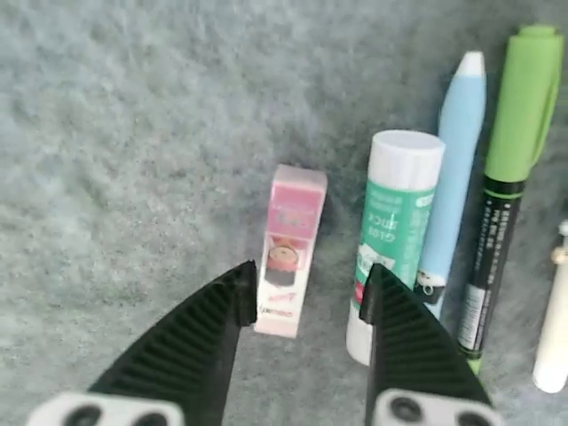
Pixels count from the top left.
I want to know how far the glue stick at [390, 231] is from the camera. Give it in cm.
12.1
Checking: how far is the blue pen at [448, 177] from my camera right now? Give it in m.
0.122
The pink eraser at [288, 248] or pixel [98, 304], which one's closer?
pink eraser at [288, 248]
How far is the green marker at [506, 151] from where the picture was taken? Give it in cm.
11.6
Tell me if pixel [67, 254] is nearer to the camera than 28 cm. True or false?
true
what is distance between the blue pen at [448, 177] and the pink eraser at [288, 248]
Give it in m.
0.054
